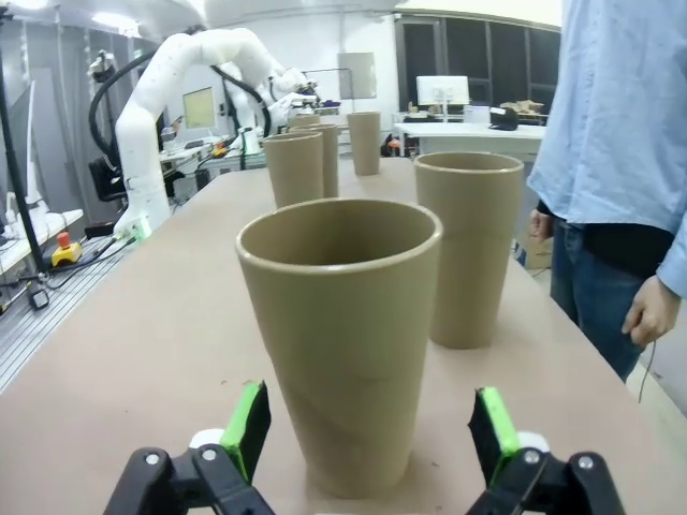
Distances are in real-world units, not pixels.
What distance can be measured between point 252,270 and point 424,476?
6.87 inches

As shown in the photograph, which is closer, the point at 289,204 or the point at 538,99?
the point at 289,204

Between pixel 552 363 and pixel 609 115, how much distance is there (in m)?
0.40

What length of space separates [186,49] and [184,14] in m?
4.52

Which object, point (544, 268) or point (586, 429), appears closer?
point (586, 429)

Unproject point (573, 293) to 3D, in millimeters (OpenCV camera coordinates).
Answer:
(448, 44, 659)

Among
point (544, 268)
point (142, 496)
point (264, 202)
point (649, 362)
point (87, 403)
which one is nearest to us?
point (142, 496)

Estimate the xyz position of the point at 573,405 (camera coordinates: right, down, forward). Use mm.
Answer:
(179, 105, 250)

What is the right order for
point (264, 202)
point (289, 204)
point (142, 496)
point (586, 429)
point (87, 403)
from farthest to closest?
point (264, 202)
point (289, 204)
point (87, 403)
point (586, 429)
point (142, 496)

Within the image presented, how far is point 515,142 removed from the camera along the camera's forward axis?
5.855 feet

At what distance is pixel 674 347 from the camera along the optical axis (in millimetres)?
1429

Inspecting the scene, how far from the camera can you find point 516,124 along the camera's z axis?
1.96 metres

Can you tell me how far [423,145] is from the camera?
1.76 meters

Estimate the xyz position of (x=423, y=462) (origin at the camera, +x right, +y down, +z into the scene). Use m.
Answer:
(0.052, 0.126, 0.228)

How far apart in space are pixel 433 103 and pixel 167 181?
3.72 m

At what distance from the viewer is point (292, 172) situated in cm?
52.1

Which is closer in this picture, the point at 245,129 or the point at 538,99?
the point at 245,129

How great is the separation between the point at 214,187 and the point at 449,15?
19.475ft

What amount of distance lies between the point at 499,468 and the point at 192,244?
622mm

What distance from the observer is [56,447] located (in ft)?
0.76

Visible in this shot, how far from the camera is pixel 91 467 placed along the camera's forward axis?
0.22m

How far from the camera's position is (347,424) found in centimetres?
16.8

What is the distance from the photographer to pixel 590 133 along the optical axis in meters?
0.47
